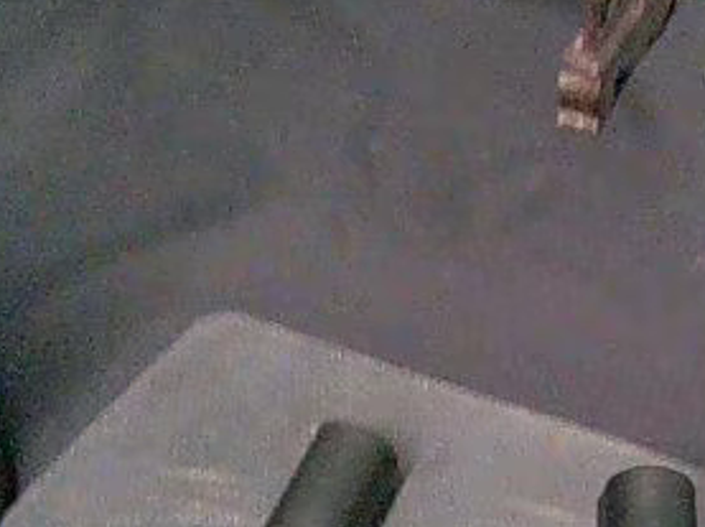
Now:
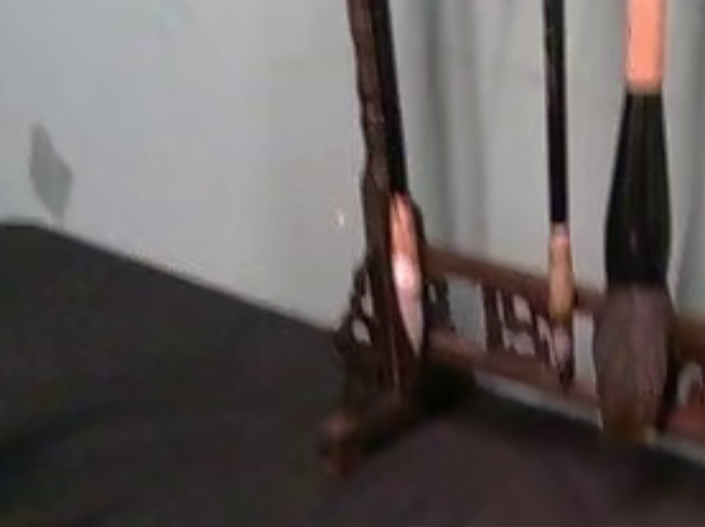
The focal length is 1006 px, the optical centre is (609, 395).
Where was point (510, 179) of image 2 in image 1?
out of view
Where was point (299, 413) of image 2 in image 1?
out of view
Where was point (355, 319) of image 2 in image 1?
out of view
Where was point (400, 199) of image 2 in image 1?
out of view
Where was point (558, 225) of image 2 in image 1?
out of view
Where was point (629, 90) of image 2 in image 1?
out of view
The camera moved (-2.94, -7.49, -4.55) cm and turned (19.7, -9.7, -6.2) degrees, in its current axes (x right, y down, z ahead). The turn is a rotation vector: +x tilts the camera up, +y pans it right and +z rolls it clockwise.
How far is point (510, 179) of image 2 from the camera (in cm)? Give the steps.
Same point in image 1: out of view, so can't triangulate
Estimated depth ≈ 49.7 cm
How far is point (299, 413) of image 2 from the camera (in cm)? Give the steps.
Same point in image 1: out of view, so can't triangulate
Estimated depth ≈ 53.8 cm
